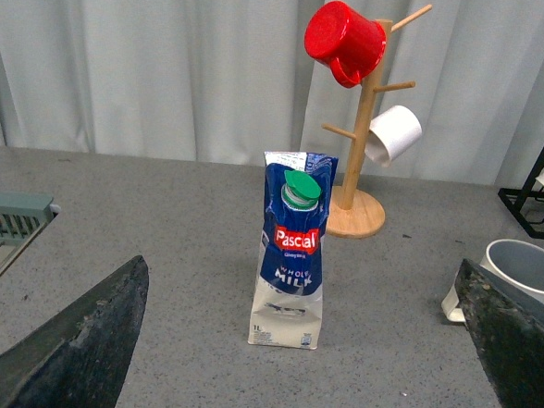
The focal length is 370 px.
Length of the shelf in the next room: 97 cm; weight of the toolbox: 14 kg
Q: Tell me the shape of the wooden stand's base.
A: A round, flat disc.
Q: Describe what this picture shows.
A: A blue and white carton stands on a grey table in front of a wooden stand holding a red mug and a white mug, with another white cup off to the right.
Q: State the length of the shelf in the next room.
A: 97 cm
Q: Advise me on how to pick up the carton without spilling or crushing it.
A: Grip it gently around the middle of its sides and keep it upright.
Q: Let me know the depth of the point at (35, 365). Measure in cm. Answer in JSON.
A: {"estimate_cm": 6.1}
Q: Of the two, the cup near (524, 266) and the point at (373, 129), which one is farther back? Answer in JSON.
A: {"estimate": "point at (373, 129)"}
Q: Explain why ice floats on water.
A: Ice is less dense than liquid water because water expands as it freezes.
